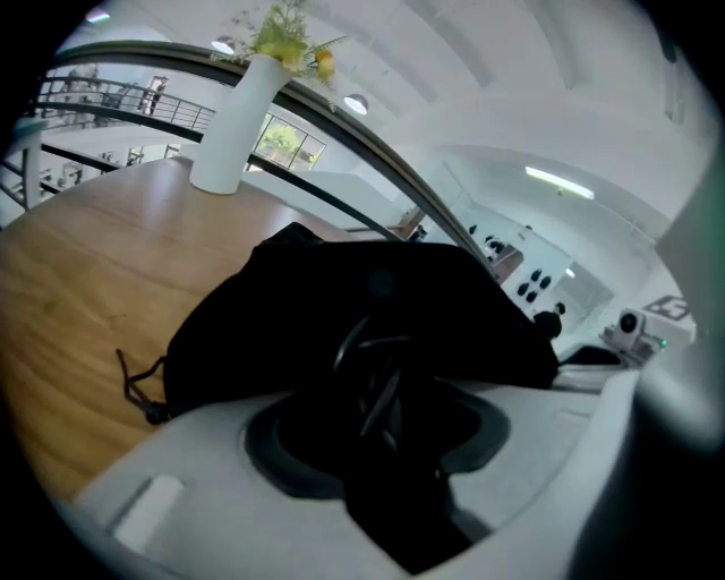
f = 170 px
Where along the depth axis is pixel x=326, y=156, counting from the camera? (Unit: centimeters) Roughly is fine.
It's 411 centimeters away.

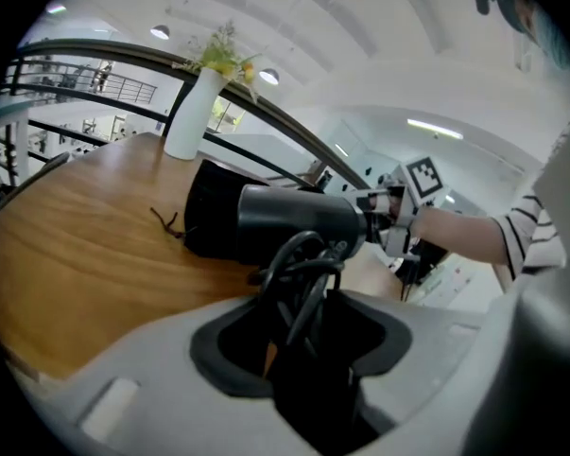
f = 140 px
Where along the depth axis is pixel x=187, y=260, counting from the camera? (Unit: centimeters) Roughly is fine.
It's 15 centimeters away.

